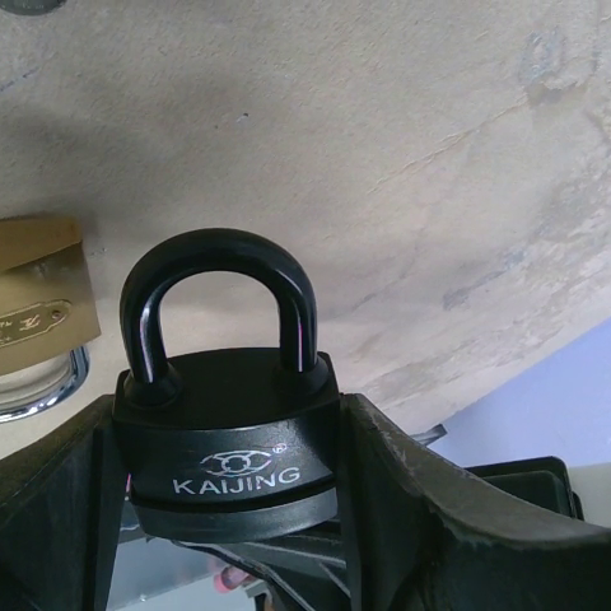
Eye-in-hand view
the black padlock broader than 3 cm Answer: yes
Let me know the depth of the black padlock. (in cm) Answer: approximately 11.9 cm
